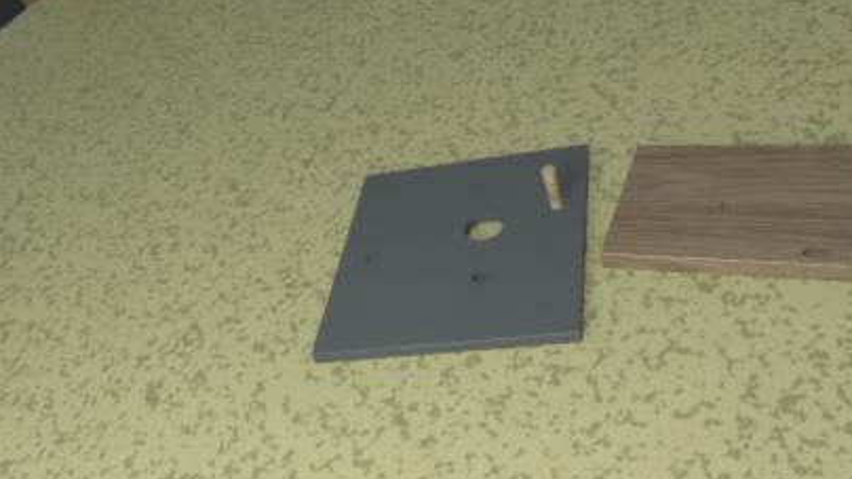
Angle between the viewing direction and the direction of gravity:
51°
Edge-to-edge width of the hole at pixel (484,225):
2.6 cm
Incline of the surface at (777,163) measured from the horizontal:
0°
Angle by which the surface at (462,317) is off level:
0°
